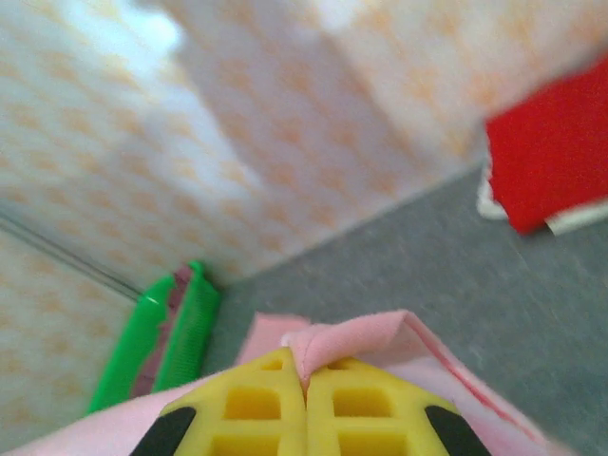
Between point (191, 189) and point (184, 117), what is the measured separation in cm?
16.0

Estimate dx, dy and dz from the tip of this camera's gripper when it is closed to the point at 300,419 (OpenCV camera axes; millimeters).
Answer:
(-2, -4, -34)

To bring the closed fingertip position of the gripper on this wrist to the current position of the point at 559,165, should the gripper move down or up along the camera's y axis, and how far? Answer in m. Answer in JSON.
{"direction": "up", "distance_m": 0.106}

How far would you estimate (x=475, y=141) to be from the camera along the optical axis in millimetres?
608

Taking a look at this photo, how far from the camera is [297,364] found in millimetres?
79

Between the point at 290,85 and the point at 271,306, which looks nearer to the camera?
the point at 290,85

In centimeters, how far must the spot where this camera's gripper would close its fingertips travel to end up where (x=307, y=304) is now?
58.6

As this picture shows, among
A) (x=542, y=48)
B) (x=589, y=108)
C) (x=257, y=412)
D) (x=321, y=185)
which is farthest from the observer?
(x=321, y=185)

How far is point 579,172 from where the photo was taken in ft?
1.38

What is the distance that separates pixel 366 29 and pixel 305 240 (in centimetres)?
42.7

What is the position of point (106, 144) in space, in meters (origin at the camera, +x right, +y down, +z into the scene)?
(-0.368, -0.147, 0.675)

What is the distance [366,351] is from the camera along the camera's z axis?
0.09 m

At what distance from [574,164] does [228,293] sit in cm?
71.6

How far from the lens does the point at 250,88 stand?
0.58 metres

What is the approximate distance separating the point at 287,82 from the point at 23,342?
0.75 meters

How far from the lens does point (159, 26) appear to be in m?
0.53

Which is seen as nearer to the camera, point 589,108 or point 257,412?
point 257,412

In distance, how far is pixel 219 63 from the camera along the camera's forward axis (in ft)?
1.82

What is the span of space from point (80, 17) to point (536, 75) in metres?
0.66

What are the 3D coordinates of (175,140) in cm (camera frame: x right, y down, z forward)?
(-23.5, -15.1, 65.7)

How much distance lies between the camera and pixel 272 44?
0.53 m

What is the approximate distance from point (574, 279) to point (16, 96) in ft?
2.81

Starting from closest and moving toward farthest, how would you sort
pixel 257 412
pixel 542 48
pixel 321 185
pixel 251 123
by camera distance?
1. pixel 257 412
2. pixel 542 48
3. pixel 251 123
4. pixel 321 185

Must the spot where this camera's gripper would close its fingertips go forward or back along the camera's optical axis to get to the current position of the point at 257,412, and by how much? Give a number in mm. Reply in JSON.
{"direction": "back", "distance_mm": 21}

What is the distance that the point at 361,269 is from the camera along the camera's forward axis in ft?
2.07

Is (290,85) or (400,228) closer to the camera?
(290,85)

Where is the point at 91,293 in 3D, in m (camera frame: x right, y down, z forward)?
(-0.536, 0.169, 0.913)
